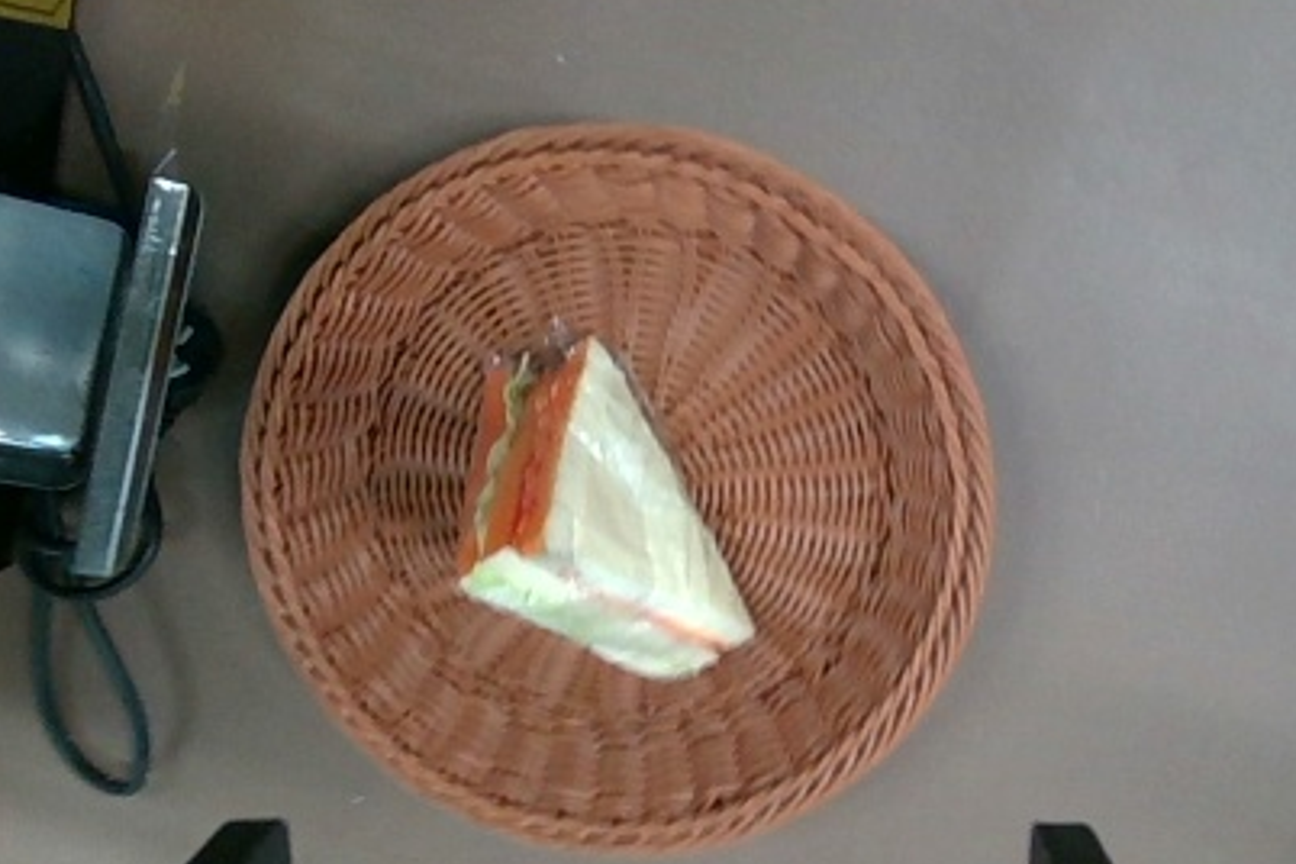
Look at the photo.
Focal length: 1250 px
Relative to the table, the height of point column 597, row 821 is two inches.
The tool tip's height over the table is fifteen inches.
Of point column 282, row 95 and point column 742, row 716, point column 282, row 95 is lower.
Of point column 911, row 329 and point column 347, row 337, point column 911, row 329 is higher.
